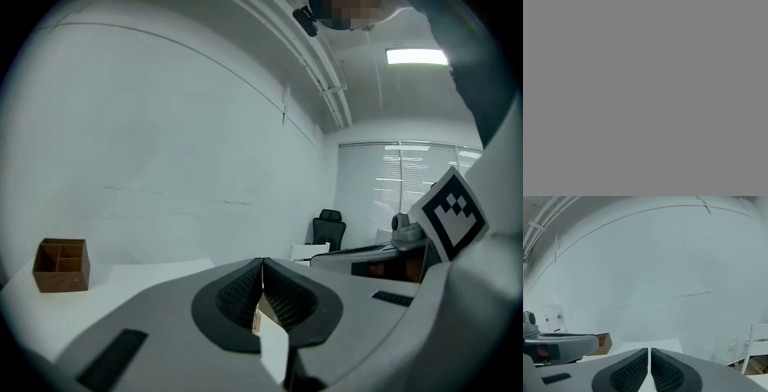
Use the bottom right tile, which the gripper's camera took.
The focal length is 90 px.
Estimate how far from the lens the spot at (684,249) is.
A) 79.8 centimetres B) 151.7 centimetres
A) 79.8 centimetres
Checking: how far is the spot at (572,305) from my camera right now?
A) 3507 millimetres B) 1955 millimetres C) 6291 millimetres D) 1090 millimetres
D) 1090 millimetres
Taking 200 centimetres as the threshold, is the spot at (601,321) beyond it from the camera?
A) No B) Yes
A) No
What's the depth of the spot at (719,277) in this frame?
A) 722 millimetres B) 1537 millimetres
A) 722 millimetres
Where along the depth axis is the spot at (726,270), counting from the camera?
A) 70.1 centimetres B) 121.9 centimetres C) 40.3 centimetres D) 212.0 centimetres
A) 70.1 centimetres
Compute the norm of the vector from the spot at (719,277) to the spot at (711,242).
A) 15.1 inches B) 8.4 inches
A) 15.1 inches
